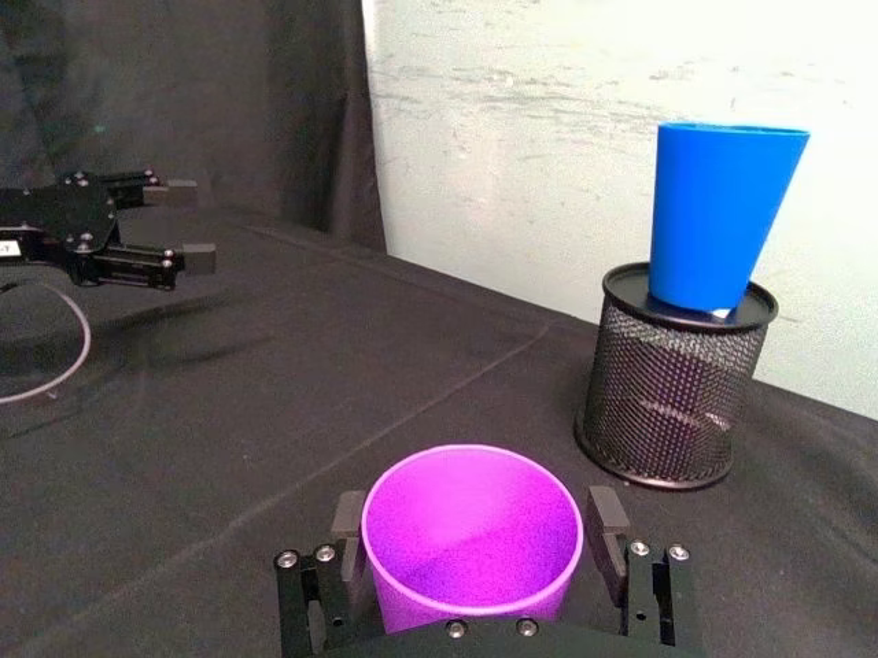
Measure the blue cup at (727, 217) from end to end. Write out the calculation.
True size ≈ 8.4 cm
Opposite edges: (722, 308), (734, 126)
Apparent size = √((734 − 722)² + (308 − 126)²) = 182 px
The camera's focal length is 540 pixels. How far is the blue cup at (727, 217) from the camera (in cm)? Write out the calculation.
Depth = focal length × true size / apparent size = 540 × 8.4 / 182 = 24.9 cm
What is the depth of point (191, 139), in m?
0.76
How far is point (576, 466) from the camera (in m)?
0.30
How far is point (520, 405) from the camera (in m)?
0.35
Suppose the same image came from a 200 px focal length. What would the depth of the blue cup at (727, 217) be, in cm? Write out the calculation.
Depth = focal length × true size / apparent size = 200 × 8.4 / 182 = 9.2 cm
